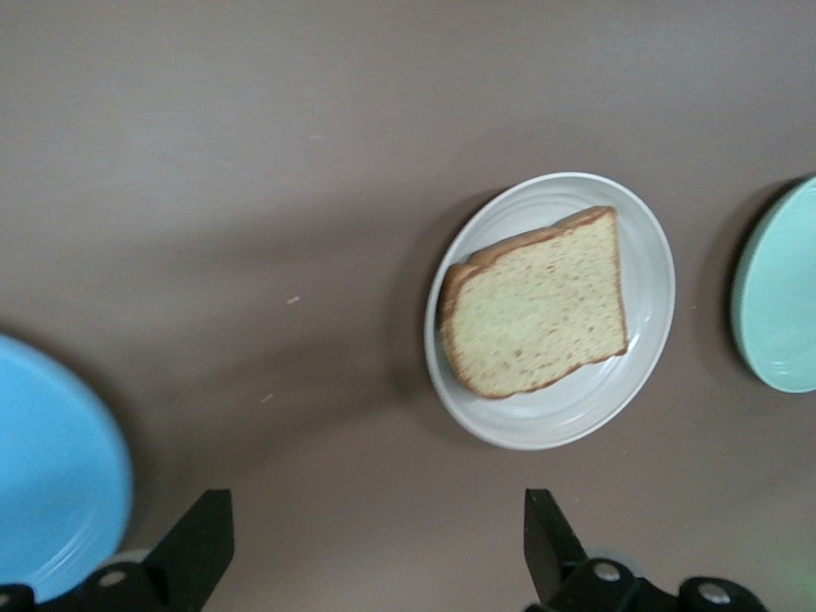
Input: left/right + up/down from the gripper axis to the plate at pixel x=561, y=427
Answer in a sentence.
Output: It's 0.126 m right and 0.047 m down in the gripper's frame.
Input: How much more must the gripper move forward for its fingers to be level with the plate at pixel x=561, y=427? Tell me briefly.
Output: 0.215 m.
